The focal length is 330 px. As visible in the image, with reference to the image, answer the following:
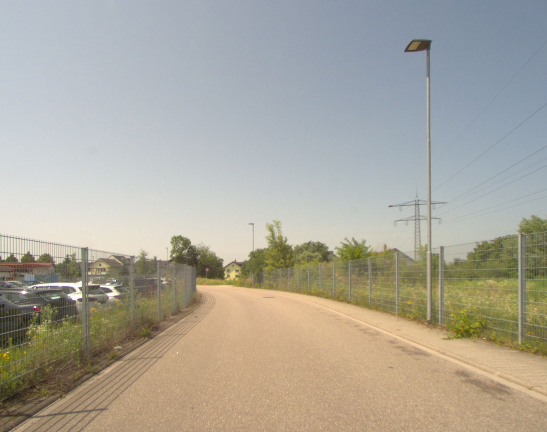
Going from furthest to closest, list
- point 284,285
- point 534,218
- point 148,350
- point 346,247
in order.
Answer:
point 534,218
point 346,247
point 284,285
point 148,350

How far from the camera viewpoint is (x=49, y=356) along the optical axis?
14.5 feet

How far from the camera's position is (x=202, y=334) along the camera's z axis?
8.95m

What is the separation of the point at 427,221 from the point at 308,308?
7.53 m

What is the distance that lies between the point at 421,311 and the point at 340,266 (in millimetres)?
21666

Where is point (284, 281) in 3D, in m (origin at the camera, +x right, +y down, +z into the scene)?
(1.00, 5.77, 29.02)

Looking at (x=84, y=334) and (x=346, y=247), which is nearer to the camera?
(x=84, y=334)

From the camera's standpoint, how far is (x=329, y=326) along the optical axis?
968cm

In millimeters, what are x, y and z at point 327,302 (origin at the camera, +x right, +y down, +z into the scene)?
(2878, 4556, 17190)

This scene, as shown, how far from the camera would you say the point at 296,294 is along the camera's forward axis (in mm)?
24650

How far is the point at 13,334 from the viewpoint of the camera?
3798 mm

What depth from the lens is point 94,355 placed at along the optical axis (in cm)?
579

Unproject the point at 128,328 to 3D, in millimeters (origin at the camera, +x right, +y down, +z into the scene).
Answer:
(-3653, 2798, 7706)

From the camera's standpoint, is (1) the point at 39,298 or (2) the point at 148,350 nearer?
(1) the point at 39,298

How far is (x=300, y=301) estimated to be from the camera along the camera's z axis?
18707 mm

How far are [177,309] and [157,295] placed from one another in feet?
9.68

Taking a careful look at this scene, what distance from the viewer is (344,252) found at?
30.9 m

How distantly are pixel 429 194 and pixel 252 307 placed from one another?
992 centimetres

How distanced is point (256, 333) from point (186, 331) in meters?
2.31

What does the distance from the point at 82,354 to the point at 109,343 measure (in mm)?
1269

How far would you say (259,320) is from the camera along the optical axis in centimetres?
1133

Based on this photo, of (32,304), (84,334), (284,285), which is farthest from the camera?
(284,285)

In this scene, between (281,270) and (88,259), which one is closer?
(88,259)
